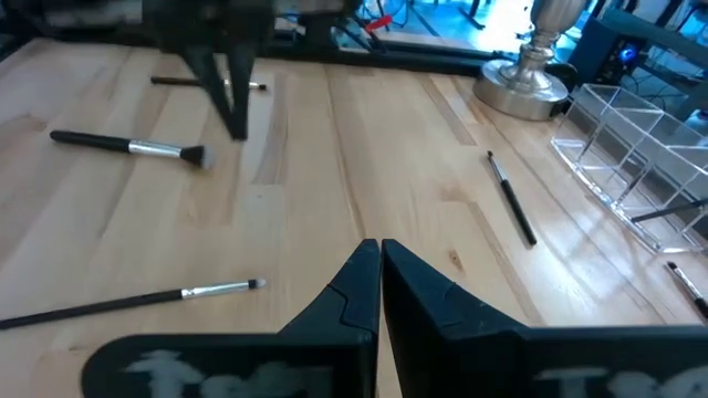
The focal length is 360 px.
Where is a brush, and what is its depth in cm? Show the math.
Pixel: (195, 155)
Opposite edges: (57, 130), (213, 159)
Apparent span = √((213 - 57)² + (159 - 130)²) = 159 px
True span ≈ 14.1 cm
Depth = focal length × true span / apparent span = 360 × 14.1 / 159 = 31.9 cm
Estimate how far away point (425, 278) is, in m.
0.078
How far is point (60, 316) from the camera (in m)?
0.204
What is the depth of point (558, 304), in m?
0.266
